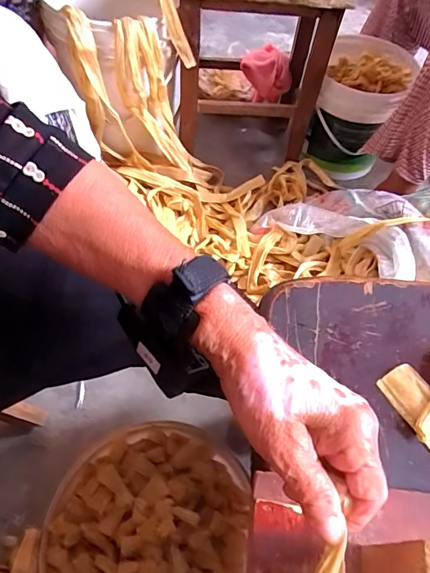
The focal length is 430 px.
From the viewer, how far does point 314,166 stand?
1.082m

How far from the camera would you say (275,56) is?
1.015 meters

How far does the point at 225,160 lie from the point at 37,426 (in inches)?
29.29

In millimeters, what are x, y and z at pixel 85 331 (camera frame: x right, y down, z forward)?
(-117, 40, 393)

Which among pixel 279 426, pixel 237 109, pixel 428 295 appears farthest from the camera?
pixel 237 109

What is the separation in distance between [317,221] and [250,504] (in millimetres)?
558

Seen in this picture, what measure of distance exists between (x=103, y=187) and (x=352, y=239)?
693 millimetres

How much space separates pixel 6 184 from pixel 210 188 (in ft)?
2.611

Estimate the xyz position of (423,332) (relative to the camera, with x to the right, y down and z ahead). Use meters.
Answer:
(0.197, 0.043, 0.410)

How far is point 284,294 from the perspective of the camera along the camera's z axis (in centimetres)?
42.0

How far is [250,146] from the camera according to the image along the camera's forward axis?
115.9 centimetres

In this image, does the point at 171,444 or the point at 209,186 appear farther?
the point at 209,186

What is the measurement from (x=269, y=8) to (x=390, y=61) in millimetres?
374

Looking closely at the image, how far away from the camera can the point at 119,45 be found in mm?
759

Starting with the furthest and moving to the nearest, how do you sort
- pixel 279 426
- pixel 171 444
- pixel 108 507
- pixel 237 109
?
pixel 237 109 → pixel 171 444 → pixel 108 507 → pixel 279 426

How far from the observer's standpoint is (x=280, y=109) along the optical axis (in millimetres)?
967

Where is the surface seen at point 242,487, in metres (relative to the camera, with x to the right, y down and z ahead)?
(0.033, 0.241, 0.535)

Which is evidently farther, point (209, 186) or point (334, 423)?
point (209, 186)

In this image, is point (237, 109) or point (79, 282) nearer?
point (79, 282)

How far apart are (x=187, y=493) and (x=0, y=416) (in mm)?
361

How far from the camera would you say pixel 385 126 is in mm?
841

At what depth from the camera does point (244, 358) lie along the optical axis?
242 mm

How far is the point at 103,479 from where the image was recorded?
0.512 metres
